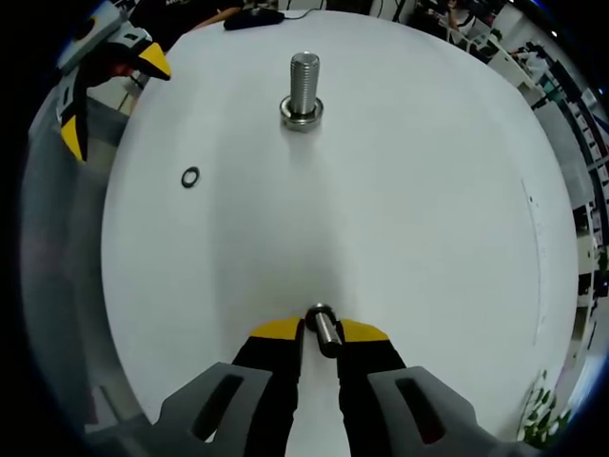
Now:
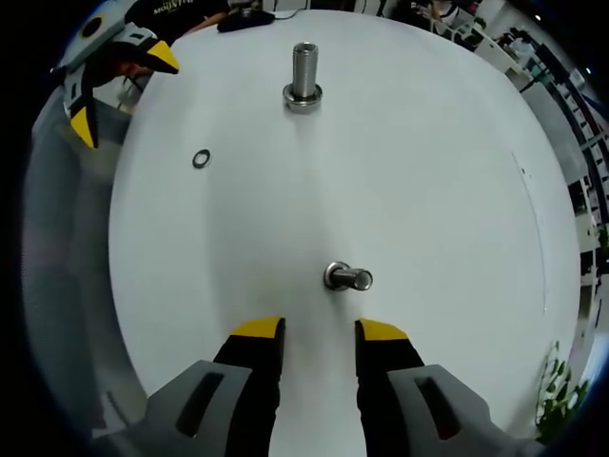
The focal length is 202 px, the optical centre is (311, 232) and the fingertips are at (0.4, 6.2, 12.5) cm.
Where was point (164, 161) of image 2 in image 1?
[155, 173]
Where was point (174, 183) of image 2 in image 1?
[165, 197]
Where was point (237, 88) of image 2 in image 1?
[234, 95]
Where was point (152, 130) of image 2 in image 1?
[147, 137]
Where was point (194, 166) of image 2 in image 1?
[183, 185]
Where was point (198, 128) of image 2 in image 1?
[192, 139]
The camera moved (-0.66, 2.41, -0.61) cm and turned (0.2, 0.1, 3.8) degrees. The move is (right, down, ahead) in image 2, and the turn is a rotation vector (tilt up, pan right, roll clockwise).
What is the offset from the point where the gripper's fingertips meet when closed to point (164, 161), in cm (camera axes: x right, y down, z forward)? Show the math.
Match in image 1: (155, 173)
Lens distortion: too large to triangulate
Depth ≈ 14.8 cm
Right of the camera ≈ -14.2 cm
Down from the camera ≈ -6.9 cm
From the fingertips = (right, down, depth) - fingertips = (-14.2, -6.9, 14.8) - (0.4, 6.2, 12.5) = (-14.6, -13.1, 2.3) cm
Is that point where the fingertips would close? no
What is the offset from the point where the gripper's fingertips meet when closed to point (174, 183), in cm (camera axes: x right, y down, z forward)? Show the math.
Match in image 1: (165, 197)
Lens distortion: too large to triangulate
Depth ≈ 14.4 cm
Right of the camera ≈ -12.0 cm
Down from the camera ≈ -4.3 cm
From the fingertips = (right, down, depth) - fingertips = (-12.0, -4.3, 14.4) - (0.4, 6.2, 12.5) = (-12.4, -10.5, 1.9) cm
Is that point where the fingertips would close? no
